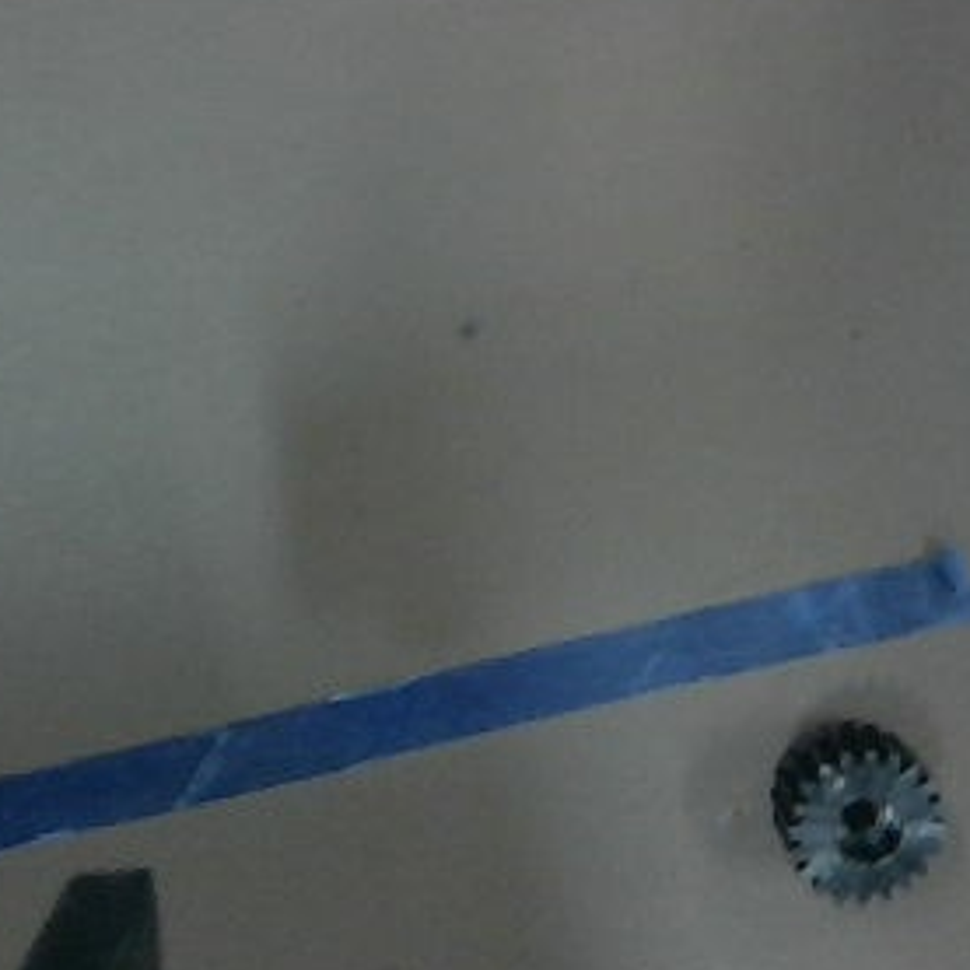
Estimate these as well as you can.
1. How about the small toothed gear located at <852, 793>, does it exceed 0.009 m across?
yep
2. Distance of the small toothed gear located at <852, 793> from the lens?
21.9 cm
